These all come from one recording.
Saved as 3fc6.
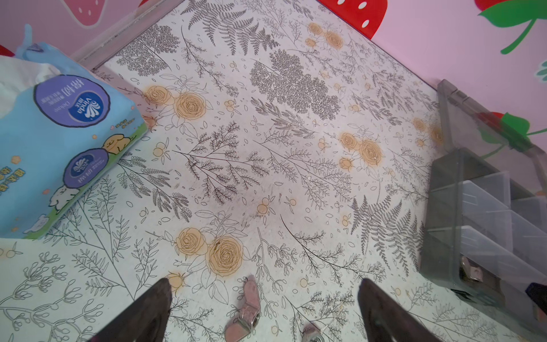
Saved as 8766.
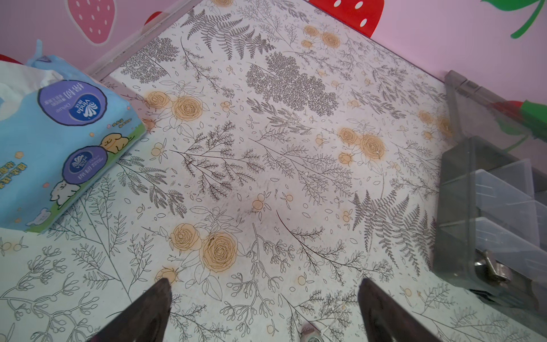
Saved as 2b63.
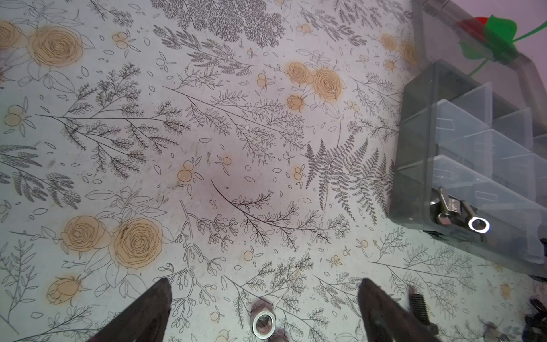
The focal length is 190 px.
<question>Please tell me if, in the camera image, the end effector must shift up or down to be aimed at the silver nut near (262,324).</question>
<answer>Needs to go down.</answer>
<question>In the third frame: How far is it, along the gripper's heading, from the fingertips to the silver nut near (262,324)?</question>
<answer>That'd be 4.2 cm.</answer>
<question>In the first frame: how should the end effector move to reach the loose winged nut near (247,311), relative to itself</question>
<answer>To get to the loose winged nut near (247,311): 1.7 cm left, 10.9 cm down and 5.6 cm forward.</answer>
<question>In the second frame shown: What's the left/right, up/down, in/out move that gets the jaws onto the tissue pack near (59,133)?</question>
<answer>17.5 cm left, 4.7 cm up and 10.5 cm forward, gripper frame.</answer>
